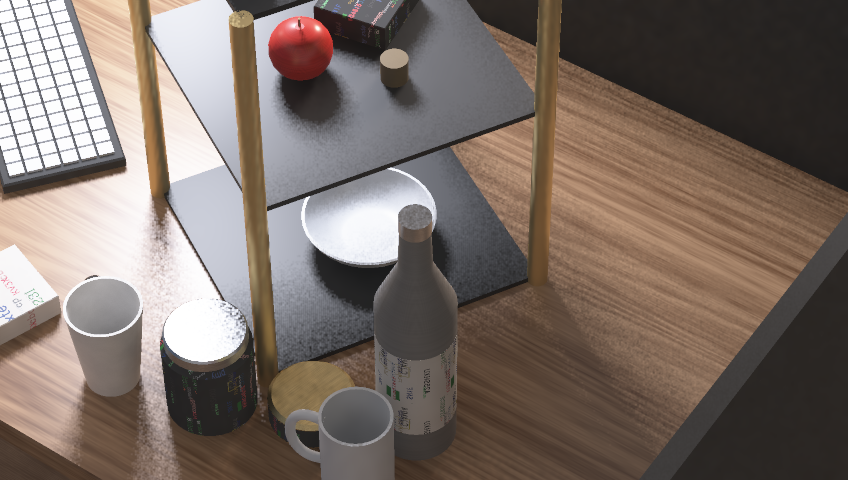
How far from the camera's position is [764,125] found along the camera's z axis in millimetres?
2670

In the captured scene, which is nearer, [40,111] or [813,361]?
[813,361]

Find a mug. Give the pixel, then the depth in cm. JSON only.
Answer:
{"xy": [350, 435], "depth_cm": 240.8}

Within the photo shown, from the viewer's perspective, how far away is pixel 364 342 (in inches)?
99.47

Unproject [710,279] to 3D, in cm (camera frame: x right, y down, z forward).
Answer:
(28.8, 4.0, 258.2)

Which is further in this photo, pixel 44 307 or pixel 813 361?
pixel 44 307

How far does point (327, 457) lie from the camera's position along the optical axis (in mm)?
2346

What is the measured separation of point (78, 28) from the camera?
2.806 metres

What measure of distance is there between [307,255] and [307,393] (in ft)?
0.663

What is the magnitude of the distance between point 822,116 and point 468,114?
0.422m

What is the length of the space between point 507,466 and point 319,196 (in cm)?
37.1

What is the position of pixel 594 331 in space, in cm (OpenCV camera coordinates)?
(16.8, 9.0, 253.7)

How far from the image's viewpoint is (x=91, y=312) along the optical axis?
8.102 ft

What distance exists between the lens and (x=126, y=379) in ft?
8.099

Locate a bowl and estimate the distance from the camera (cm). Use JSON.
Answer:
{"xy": [363, 217], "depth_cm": 262.5}

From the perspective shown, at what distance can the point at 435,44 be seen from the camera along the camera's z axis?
2.459 metres

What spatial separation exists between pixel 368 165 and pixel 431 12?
21.2cm

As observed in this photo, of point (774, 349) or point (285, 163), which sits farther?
point (285, 163)

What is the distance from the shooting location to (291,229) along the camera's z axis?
2.619 meters
